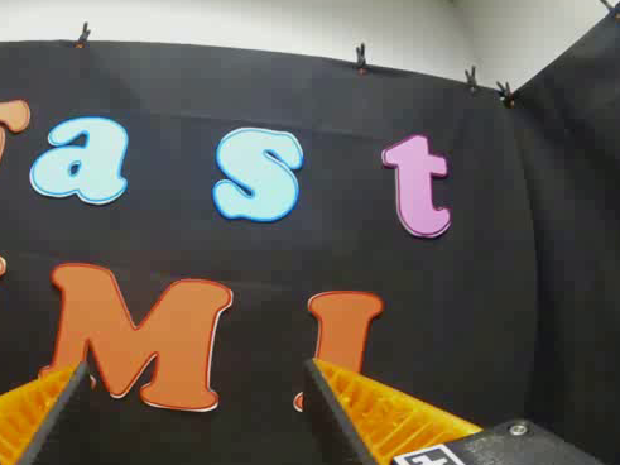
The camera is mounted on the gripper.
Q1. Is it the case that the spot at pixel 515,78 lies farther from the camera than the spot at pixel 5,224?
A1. Yes.

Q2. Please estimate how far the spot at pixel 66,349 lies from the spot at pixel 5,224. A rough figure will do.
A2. Approximately 36 cm.

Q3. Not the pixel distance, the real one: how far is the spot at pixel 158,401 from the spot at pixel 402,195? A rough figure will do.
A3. Approximately 78 cm.

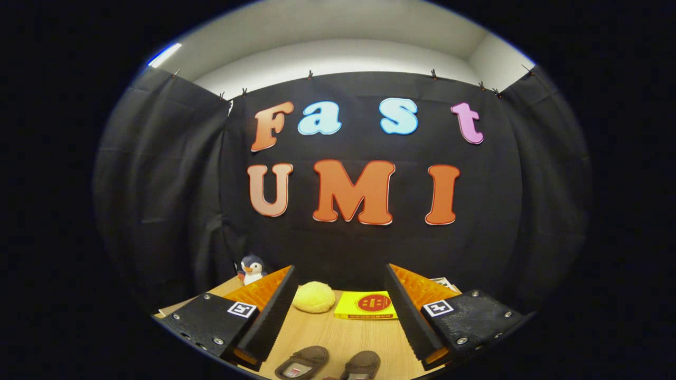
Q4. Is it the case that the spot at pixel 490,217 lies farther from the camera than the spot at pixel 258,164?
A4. No.

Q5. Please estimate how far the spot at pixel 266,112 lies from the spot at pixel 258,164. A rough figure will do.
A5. Approximately 42 cm.

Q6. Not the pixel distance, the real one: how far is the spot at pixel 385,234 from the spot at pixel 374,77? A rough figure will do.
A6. Approximately 103 cm.

